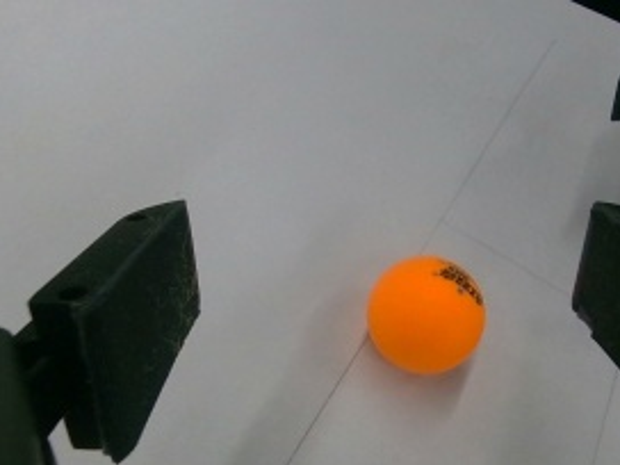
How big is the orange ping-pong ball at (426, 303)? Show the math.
Physical size ≈ 3.8 cm
Endpoints: (426, 256), (426, 374)
Apparent size = 374 − 256 = 118 px
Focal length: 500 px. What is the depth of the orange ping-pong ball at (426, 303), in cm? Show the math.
Depth = focal length × physical size ÷ apparent size = 500 × 3.8 ÷ 118 = 16.1 cm
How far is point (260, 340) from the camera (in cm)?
17.6
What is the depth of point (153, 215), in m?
0.092
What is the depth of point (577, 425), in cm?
18.3
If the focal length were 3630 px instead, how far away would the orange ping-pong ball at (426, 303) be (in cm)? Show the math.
Depth = focal length × physical size ÷ apparent size = 3630 × 3.8 ÷ 118 = 116.9 cm
